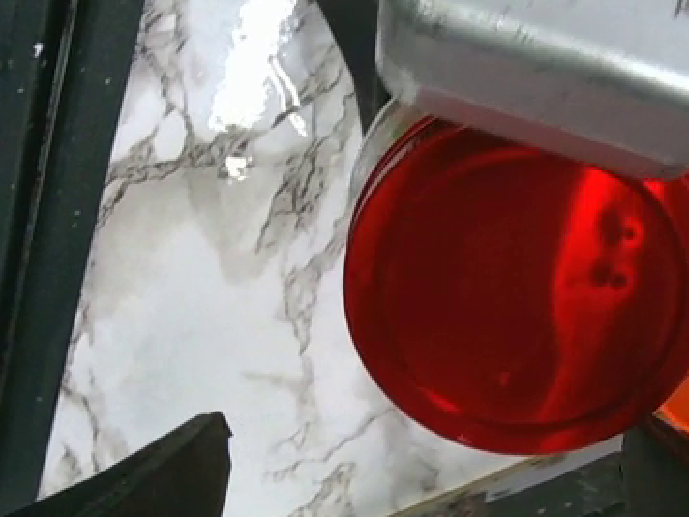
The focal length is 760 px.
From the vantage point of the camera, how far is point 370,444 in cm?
29.2

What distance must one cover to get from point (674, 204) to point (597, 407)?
3.5 centimetres

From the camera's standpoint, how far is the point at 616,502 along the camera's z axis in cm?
23.4

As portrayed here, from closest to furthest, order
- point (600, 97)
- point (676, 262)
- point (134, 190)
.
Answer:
point (600, 97)
point (676, 262)
point (134, 190)

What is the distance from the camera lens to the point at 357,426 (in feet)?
0.951

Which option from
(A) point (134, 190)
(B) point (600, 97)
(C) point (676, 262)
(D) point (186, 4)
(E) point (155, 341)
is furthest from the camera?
(E) point (155, 341)

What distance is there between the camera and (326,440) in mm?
295

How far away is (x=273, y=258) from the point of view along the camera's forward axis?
270mm

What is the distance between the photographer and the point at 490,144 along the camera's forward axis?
0.106 m

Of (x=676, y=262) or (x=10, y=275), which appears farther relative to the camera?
(x=10, y=275)

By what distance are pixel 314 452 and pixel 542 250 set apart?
0.207 metres

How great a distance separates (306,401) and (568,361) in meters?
0.185

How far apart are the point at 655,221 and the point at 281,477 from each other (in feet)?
0.757

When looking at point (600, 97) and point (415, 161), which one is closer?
point (600, 97)

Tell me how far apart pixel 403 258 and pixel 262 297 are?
0.544ft

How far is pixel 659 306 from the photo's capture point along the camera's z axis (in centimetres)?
11.0

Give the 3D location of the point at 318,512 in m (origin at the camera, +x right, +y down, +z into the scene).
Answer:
(-0.011, 0.104, 0.308)

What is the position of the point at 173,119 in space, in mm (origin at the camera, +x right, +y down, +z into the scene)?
(-54, -44, 259)

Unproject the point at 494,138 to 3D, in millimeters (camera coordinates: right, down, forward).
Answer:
(21, -17, 106)

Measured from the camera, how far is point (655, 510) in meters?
0.115

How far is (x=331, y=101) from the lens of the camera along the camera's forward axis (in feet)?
0.810

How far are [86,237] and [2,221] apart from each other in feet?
0.095
